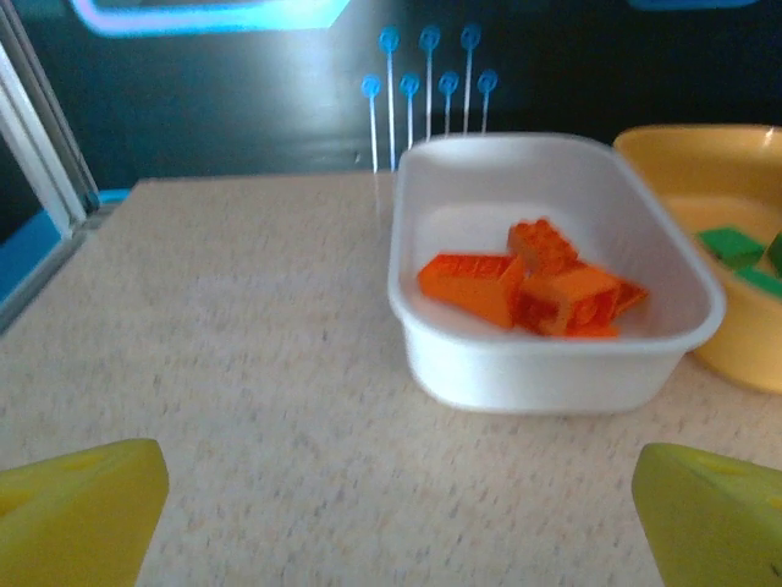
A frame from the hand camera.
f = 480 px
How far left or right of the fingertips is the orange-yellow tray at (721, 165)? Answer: right: 0.274 metres
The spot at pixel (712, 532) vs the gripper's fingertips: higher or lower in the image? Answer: lower
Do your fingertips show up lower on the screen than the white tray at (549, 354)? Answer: yes
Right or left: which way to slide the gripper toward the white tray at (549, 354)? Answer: right
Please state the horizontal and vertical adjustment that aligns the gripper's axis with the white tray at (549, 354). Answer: right: 0.065 metres and down: 0.043 metres
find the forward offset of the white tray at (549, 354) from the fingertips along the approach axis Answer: 0.103 metres
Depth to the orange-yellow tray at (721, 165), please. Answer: 0.401 metres
